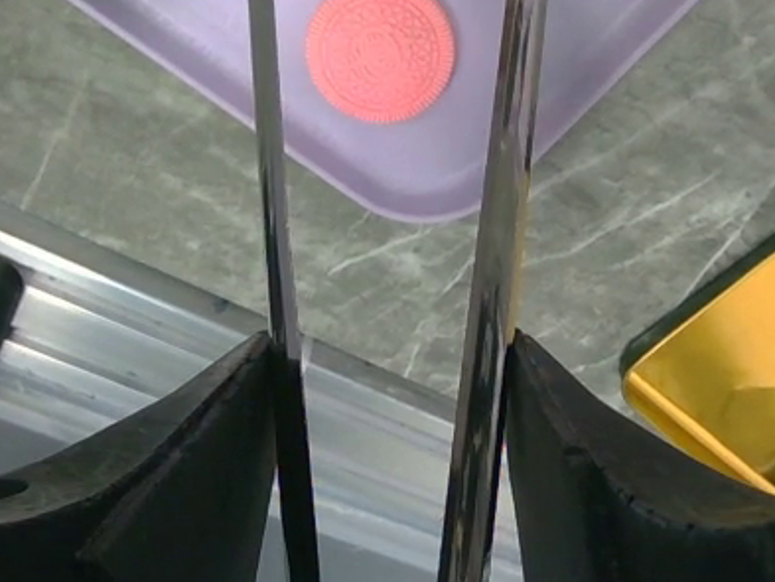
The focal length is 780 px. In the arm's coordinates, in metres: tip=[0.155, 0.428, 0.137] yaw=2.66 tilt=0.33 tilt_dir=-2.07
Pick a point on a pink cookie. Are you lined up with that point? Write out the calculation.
Pink cookie: pixel (381, 46)
Spot straight below the gripper: (404, 126)
Offset right in the picture ≈ -0.006 m
Offset up in the picture ≈ 0.027 m
Picture right, in the arm's axes = (cos(yaw), sin(yaw)) = (cos(2.66), sin(2.66)) = (-0.886, 0.463)
Picture up, in the arm's axes = (-sin(yaw), cos(yaw)) = (-0.463, -0.886)
Move = offset right * picture right + offset up * picture up = -0.006 * (-0.886, 0.463) + 0.027 * (-0.463, -0.886) = (-0.007, -0.027) m
Target = tip + move = (0.155, 0.428) + (-0.007, -0.027) = (0.148, 0.401) m
Distance to move = sqrt((-0.007)^2 + (-0.027)^2) = 0.028 m
Lined up (within 0.02 m)? 0.028 >= 0.02, so no
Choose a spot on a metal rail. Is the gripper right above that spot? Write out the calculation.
Metal rail: pixel (71, 375)
Spot straight below the gripper: (404, 126)
Offset right in the picture ≈ -0.134 m
Offset up in the picture ≈ -0.108 m
Picture right, in the arm's axes = (cos(yaw), sin(yaw)) = (cos(2.66), sin(2.66)) = (-0.886, 0.463)
Picture up, in the arm's axes = (-sin(yaw), cos(yaw)) = (-0.463, -0.886)
Move = offset right * picture right + offset up * picture up = -0.134 * (-0.886, 0.463) + (-0.108) * (-0.463, -0.886) = (0.169, 0.034) m
Target = tip + move = (0.155, 0.428) + (0.169, 0.034) = (0.324, 0.462) m
Distance to move = sqrt(0.169^2 + 0.034^2) = 0.172 m
Lined up (within 0.02 m)? 0.172 >= 0.02, so no
